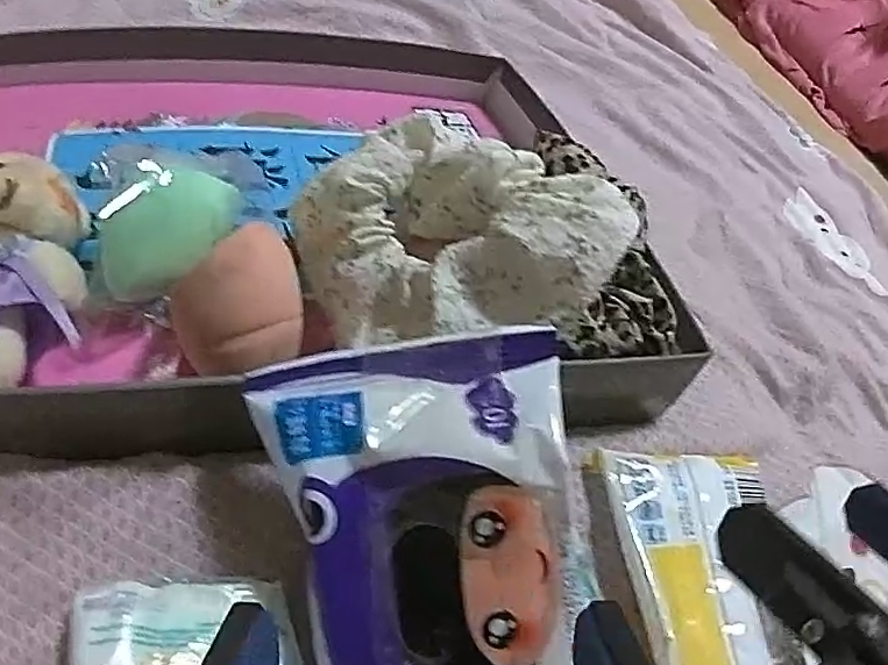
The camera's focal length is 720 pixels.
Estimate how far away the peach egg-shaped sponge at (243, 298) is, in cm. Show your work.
True size: about 3.8 cm
Opposite edges: (171, 322), (298, 281)
Apparent size = sqrt((298 - 171)^2 + (322 - 281)^2) = 133 px
Distance from the camera = focal length * true size / apparent size = 720 * 3.8 / 133 = 20.6 cm
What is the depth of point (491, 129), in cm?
36.0
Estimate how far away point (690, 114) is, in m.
0.45
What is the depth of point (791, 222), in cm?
42.2
